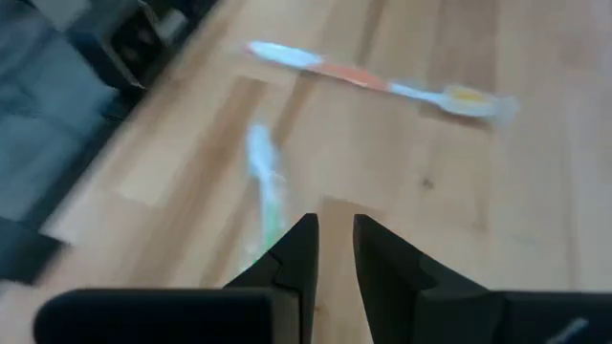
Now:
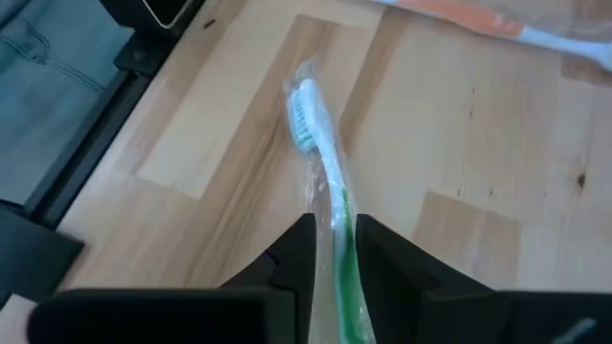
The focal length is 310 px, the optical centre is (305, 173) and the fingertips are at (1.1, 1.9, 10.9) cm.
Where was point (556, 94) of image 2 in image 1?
[414, 127]
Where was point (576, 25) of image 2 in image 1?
[428, 82]
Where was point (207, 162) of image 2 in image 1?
[169, 181]
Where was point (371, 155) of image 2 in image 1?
[287, 171]
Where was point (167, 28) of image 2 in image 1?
[142, 88]
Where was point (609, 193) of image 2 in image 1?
[444, 191]
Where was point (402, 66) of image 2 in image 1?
[310, 111]
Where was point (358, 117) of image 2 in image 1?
[279, 145]
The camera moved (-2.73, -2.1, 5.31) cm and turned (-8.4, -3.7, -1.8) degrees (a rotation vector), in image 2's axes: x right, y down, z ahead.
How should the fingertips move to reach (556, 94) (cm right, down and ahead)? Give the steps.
Match in image 1: (414, 127)
Lens distortion: small
With the camera's turn undone = (414, 127) rotated by (8.4, 3.7, 1.8) degrees = (443, 81)
Shift in x = 443 - 556 = -113 px
Pixels from centre = 443 - 305 = 138 px
Depth = (focal length × move right - pixels from centre × move ahead) / shift = (310 × (-2.73) - 138 × 5.31) / (-113) = (-846.3 - 732.78) / (-113) = -1579.08 / (-113) = 14.0 cm
Right of the camera ≈ 11.5 cm
Down from the camera ≈ -3.6 cm
From the fingertips = (right, down, depth) - fingertips = (11.5, -3.6, 14.0) - (1.1, 1.9, 10.9) = (10.4, -5.5, 3.1) cm
Is that point where the fingertips would close? no
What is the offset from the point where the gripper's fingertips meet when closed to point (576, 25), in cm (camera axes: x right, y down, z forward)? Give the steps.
Match in image 1: (428, 82)
Lens distortion: small
With the camera's turn undone = (428, 82) rotated by (8.4, 3.7, 1.8) degrees = (464, 31)
Shift in x = 464 - 576 = -112 px
Pixels from centre = 464 - 305 = 159 px
Depth = (focal length × move right - pixels from centre × move ahead) / shift = (310 × (-2.73) - 159 × 5.31) / (-112) = (-846.3 - 844.29) / (-112) = -1690.59 / (-112) = 15.1 cm
Right of the camera = (x - centre x) × depth / focal length = (576 - 305) × 15.1 / 310 = 13.2 cm
Down from the camera = (y - centre y) × depth / focal length = (25 - 173) × 15.1 / 310 = -7.2 cm
From the fingertips = (right, down, depth) - fingertips = (13.2, -7.2, 15.1) - (1.1, 1.9, 10.9) = (12.1, -9.1, 4.2) cm
Is that point where the fingertips would close? no
